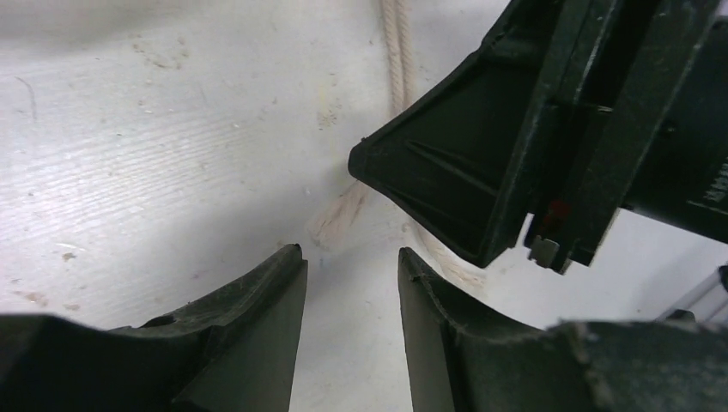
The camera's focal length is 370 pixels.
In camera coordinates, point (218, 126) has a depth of 18.8 centimetres.
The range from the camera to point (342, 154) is 21.6 centimetres.
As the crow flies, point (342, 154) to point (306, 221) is 4.4 centimetres.
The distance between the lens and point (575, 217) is 10.0 centimetres.
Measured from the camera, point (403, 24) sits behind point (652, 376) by 20.3 centimetres.
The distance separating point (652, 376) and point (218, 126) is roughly 19.4 centimetres.
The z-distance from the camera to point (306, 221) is 20.7 centimetres.
